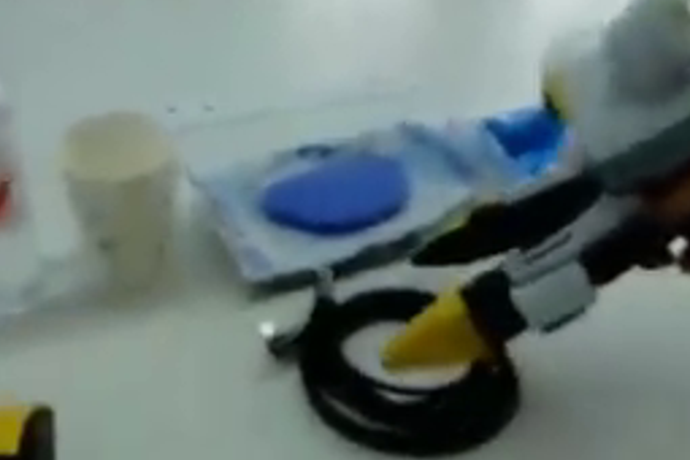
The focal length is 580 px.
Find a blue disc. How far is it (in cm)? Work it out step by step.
Position in the image: (353, 190)
Endpoints: (263, 193), (407, 193)
Apparent size = 407 - 263 = 144 px
Real size ~ 9.9 cm
Depth = focal length * real size / apparent size = 580 * 9.9 / 144 = 39.9 cm
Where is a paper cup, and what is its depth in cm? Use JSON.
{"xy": [120, 155], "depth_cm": 28.2}
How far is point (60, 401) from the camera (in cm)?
22.4
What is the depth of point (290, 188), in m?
0.39
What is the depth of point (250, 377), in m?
0.27
